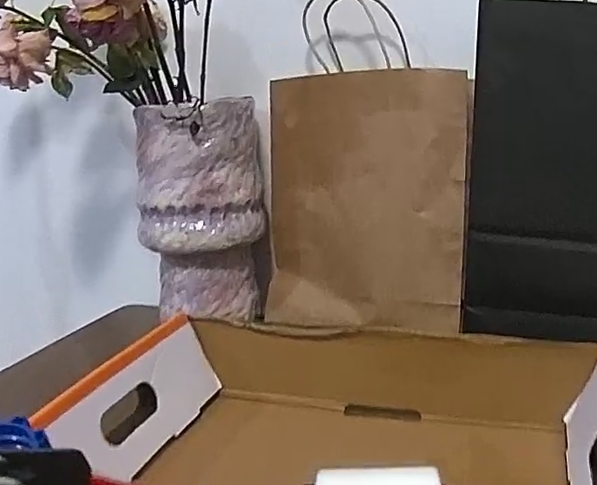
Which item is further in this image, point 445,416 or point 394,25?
point 394,25

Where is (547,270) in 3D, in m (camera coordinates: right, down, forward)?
(0.204, 0.019, 0.504)

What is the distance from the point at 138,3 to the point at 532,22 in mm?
335

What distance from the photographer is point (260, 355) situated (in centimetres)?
50.7

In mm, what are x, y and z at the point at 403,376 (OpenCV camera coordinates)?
(78, 100, 470)

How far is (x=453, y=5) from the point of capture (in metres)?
0.602

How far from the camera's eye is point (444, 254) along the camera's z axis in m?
0.579

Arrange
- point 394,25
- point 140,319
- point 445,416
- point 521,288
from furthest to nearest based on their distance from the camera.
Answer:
point 140,319 > point 394,25 > point 521,288 > point 445,416

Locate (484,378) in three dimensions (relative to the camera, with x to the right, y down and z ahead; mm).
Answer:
(135, 98, 448)

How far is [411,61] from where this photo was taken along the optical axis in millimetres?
630

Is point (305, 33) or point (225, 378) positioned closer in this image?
point (225, 378)

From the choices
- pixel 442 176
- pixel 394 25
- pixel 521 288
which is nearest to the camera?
pixel 521 288

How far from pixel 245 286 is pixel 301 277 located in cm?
6.2

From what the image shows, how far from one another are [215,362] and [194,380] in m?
0.029

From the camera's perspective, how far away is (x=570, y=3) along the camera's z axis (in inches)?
18.40

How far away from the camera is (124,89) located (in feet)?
2.079

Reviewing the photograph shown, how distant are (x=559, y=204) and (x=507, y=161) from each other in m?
0.055

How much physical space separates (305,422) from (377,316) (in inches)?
6.50

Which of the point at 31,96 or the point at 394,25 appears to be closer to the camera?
the point at 394,25

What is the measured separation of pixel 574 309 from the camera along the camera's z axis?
1.636 feet

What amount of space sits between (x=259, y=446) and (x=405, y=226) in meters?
0.252

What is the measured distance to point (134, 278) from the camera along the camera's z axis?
32.68 inches

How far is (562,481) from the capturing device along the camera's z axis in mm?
371
